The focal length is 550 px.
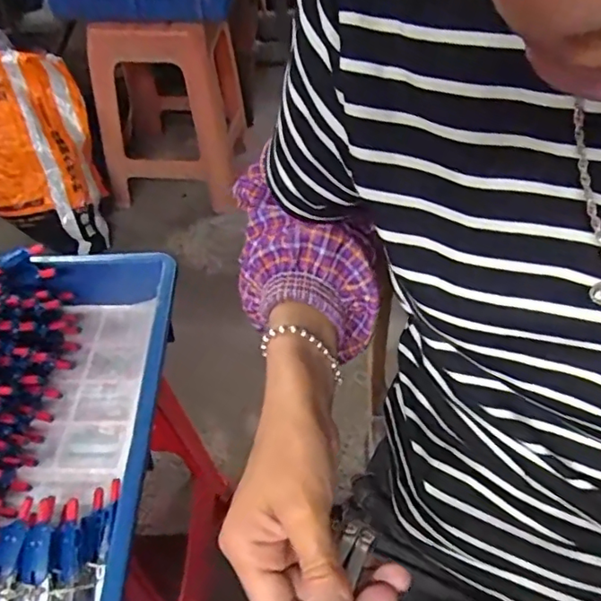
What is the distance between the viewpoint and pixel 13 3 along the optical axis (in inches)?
85.72

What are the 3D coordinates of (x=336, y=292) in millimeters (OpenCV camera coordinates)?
(25, -5, 384)

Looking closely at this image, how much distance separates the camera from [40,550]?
404mm

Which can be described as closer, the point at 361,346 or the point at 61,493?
the point at 361,346

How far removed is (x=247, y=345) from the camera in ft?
4.151

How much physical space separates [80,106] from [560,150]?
4.226 ft

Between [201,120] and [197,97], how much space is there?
5.3 cm

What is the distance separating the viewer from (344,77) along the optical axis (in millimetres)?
259

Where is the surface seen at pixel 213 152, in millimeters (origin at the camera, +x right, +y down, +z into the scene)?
(-213, -363, 1356)

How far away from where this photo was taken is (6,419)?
0.479 meters

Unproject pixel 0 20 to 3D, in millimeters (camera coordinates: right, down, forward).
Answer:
(-1125, -1051, 2065)

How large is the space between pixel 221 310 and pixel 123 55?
0.581 meters

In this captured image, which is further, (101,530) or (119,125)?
(119,125)

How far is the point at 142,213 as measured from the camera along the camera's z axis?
1.472 metres

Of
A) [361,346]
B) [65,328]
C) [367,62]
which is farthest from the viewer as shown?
[65,328]

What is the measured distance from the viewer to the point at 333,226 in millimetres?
367

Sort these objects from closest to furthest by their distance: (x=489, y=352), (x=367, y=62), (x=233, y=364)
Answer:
(x=367, y=62), (x=489, y=352), (x=233, y=364)

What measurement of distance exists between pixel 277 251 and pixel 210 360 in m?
0.878

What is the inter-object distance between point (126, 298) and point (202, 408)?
56.5 cm

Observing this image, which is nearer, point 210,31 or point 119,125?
point 210,31

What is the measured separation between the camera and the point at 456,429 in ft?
1.335

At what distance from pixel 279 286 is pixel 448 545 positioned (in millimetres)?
218

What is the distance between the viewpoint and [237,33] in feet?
5.285
